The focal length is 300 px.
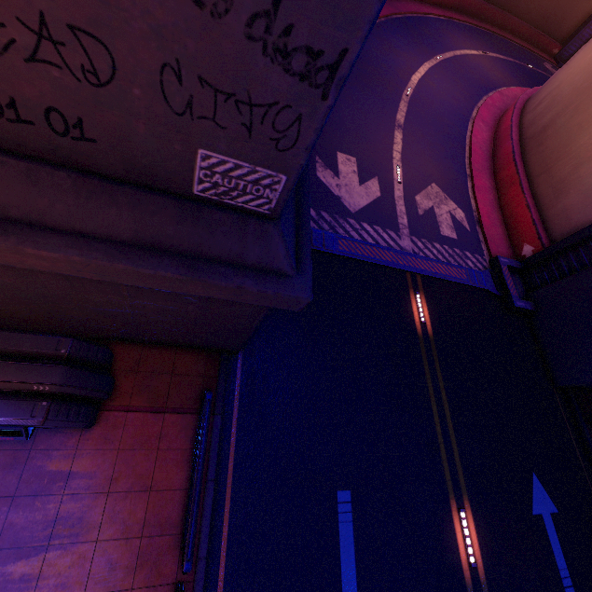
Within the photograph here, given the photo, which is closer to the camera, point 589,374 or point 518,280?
point 589,374

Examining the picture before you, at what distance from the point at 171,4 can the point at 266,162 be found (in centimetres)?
129

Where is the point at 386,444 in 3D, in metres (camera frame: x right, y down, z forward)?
(2.43, 3.99, 8.03)

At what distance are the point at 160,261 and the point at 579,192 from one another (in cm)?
1717

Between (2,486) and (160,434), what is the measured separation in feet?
8.07

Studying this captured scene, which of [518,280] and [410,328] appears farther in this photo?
[518,280]

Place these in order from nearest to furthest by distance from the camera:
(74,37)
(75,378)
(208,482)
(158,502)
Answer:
(74,37), (75,378), (158,502), (208,482)

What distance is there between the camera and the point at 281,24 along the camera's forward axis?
2.00m

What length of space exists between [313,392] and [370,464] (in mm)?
2283

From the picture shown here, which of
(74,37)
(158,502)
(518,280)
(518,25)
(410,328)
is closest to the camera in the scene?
(74,37)

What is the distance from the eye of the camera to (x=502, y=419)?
32.4 ft

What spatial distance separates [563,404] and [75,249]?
51.1 feet

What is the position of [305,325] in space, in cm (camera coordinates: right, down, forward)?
(27, 86, 867)

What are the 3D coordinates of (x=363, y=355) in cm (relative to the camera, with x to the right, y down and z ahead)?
(201, 179, 895)

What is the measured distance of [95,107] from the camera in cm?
249

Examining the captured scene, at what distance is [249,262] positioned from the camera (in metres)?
3.86

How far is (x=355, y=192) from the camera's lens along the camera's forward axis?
12189mm

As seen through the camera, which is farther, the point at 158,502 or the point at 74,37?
the point at 158,502

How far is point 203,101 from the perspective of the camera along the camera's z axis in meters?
2.44

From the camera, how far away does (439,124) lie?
17.9 m

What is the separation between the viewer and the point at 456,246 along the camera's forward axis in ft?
43.1

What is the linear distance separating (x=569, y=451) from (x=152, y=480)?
13.2 meters

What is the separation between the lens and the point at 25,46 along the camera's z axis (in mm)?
2106
